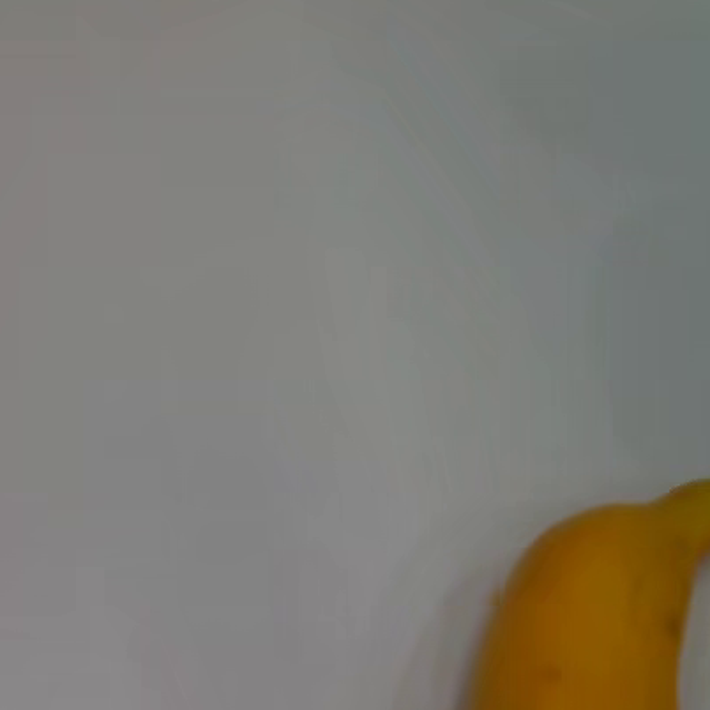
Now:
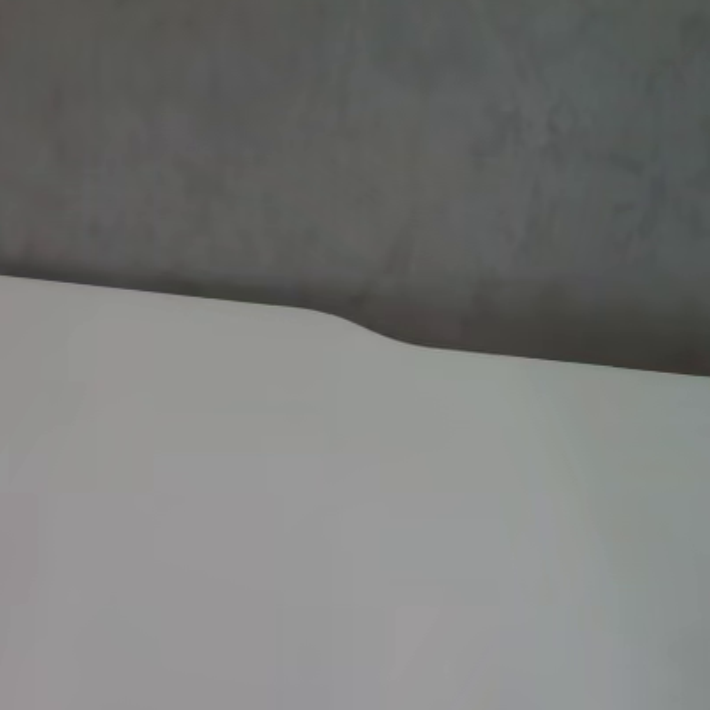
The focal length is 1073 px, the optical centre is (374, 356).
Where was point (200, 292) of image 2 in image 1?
out of view
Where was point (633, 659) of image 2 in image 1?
[349, 170]
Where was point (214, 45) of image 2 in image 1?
out of view
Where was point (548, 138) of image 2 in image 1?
out of view
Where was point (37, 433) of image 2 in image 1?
out of view
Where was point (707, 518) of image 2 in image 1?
out of view
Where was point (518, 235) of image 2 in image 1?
out of view
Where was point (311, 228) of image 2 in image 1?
out of view
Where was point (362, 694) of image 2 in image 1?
out of view
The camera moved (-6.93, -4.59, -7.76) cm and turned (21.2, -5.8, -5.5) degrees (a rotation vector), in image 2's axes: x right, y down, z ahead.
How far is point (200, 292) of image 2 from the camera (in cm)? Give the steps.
Match in image 1: out of view, so can't triangulate
Depth by eye ≈ 55.5 cm
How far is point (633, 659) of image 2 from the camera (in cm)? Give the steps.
Match in image 1: (349, 170)
Lens distortion: small
Without the rotation = (349, 170) rotated by (-21.2, 5.8, 5.5) degrees = (458, 575)
Parallax in x = 458 - 633 = -175 px
Pixels from centre = 458 - 374 = 84 px
Depth = (focal length · move right - pixels from centre · move ahead) / parallax = (1073 · (-6.93) - 84 · (-7.76)) / (-175) = (-7435.89 - (-651.84)) / (-175) = -6784.05 / (-175) = 38.8 cm
